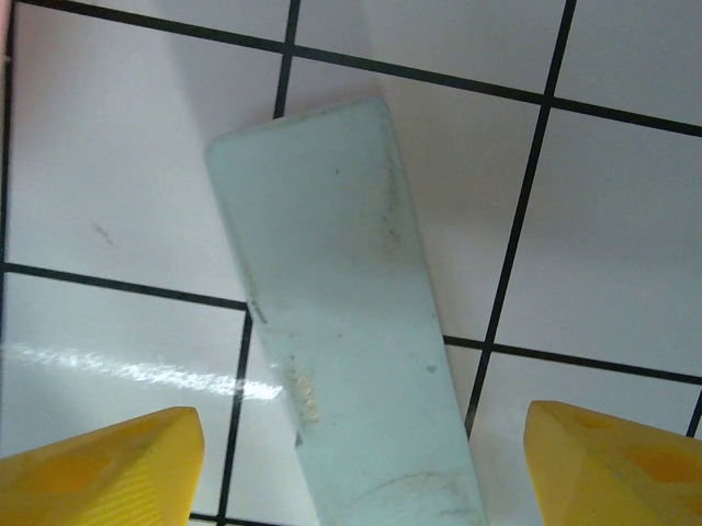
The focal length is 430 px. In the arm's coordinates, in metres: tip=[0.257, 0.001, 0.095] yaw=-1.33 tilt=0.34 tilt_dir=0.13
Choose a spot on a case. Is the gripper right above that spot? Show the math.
Case: at (341, 308)
Going straight down, the gripper lands at: (351, 342)
Error right in the picture ≈ -0.003 m
Error up in the picture ≈ 0.012 m
Picture right, in the arm's axes = (cos(yaw), sin(yaw)) = (cos(-1.33), sin(-1.33)) = (0.238, -0.971)
Picture up, in the arm's axes = (-sin(yaw), cos(yaw)) = (0.971, 0.238)
Move = error right * picture right + error up * picture up = -0.003 * (0.238, -0.971) + 0.012 * (0.971, 0.238) = (0.011, 0.006) m
New position = tip + move = (0.257, 0.001) + (0.011, 0.006) = (0.268, 0.007) m
Distance to move = sqrt(0.011^2 + 0.006^2) = 0.013 m
Lined up (within 0.02 m)? 0.013 < 0.02, so yes
